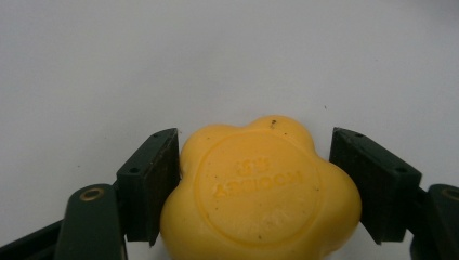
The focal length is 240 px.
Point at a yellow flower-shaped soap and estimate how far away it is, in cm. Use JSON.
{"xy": [263, 202], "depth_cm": 7.0}
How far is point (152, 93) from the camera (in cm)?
13.7
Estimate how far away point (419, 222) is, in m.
0.065
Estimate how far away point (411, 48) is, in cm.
14.1
